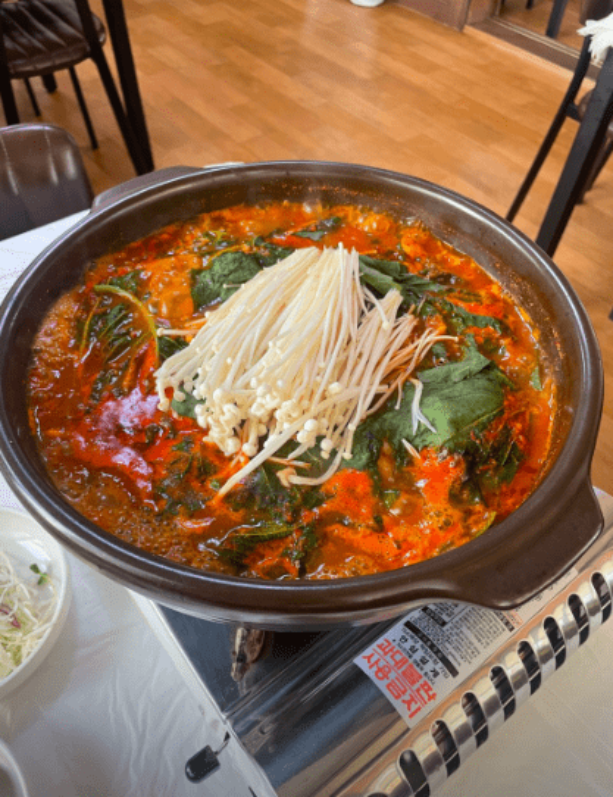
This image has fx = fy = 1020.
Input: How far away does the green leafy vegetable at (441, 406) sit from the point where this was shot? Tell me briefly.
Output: The green leafy vegetable at (441, 406) sits 531mm from the camera.
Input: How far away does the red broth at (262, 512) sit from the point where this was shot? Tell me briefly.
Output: The red broth at (262, 512) sits 515mm from the camera.
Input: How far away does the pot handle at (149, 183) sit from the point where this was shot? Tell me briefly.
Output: The pot handle at (149, 183) sits 627mm from the camera.
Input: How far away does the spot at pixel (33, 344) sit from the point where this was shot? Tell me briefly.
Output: The spot at pixel (33, 344) sits 552mm from the camera.
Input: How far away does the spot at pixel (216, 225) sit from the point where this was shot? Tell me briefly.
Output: The spot at pixel (216, 225) sits 639mm from the camera.
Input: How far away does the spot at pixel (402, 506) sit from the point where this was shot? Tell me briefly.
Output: The spot at pixel (402, 506) sits 519mm from the camera.
